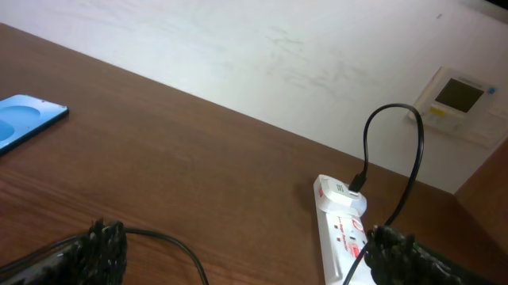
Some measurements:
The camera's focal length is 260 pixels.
To center on the phone at x=28, y=114, the arm must translate left.
For alignment with the white adapter at x=341, y=204, the direction of travel is right.
To be level with the phone at x=28, y=114, the gripper must still advance 0.26 meters.
The remaining forward travel before the fingers are even with the white adapter at x=341, y=204 is 0.22 meters.
